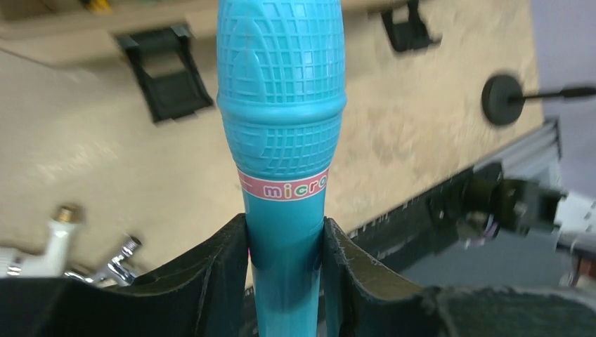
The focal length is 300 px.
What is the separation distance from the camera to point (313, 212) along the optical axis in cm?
11.7

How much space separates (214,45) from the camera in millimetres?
390

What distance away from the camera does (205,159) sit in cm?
39.0

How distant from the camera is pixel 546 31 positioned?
0.612 m

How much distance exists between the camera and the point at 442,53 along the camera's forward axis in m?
0.526

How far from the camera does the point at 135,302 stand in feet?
0.137

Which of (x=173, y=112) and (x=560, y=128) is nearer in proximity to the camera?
(x=173, y=112)

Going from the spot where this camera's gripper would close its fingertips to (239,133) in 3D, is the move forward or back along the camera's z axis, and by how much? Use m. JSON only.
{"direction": "back", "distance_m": 0.050}

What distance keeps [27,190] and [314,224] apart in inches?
14.27

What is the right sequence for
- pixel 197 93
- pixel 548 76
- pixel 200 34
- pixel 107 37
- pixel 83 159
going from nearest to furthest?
pixel 107 37, pixel 200 34, pixel 197 93, pixel 83 159, pixel 548 76

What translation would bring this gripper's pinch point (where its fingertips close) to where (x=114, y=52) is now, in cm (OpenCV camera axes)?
(-11.9, -10.4, 5.3)

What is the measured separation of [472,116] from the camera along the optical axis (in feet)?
1.870

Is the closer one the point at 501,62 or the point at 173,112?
the point at 173,112

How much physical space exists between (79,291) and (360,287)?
0.052 meters

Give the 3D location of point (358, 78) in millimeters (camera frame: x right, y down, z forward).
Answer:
(85, -143, 465)

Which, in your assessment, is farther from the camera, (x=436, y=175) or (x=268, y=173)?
(x=436, y=175)

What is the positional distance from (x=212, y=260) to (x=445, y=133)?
0.551m

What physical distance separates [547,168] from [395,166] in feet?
1.399

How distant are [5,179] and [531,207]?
674 mm

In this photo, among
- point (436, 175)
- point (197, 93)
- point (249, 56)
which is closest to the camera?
point (249, 56)

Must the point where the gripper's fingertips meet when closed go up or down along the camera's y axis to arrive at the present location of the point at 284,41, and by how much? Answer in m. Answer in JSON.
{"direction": "up", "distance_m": 0.060}

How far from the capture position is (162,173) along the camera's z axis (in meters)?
0.372

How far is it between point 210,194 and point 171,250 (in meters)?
0.085

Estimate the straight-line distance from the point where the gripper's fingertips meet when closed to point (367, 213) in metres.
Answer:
0.372

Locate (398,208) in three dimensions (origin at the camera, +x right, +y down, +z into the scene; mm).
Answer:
(166, 64, 522)

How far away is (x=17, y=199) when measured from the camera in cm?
31.9

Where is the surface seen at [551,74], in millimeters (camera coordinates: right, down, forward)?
(527, -206, 632)
